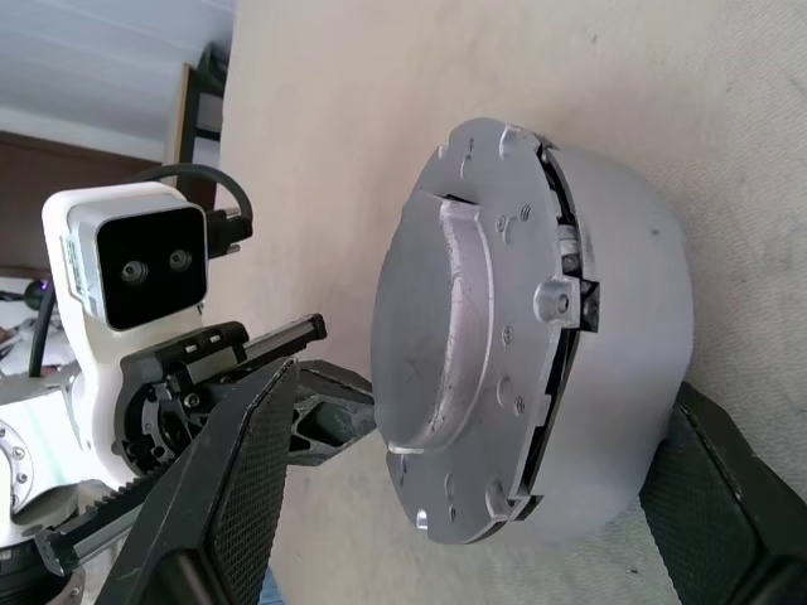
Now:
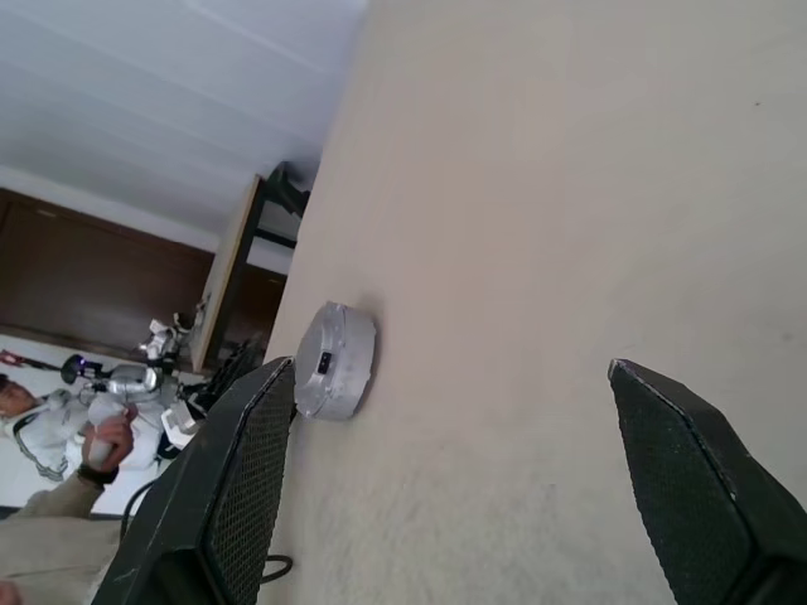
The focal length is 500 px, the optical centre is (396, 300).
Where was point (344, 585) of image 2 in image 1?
hidden
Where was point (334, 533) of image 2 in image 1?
hidden
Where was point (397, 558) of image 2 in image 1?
hidden
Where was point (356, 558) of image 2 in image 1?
hidden
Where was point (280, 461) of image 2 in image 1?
on the gripper
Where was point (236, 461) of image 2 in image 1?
on the gripper
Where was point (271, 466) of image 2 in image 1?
on the gripper
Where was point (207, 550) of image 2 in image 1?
on the gripper
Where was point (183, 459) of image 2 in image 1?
on the gripper
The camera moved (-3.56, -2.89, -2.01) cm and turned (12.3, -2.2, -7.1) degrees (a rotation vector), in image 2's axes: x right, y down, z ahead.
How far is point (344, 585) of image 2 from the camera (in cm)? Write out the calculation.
Same point in image 1: hidden, so can't triangulate
Estimated depth ≈ 30.3 cm
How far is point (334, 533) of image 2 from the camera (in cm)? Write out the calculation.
Same point in image 1: hidden, so can't triangulate
Estimated depth ≈ 33.7 cm
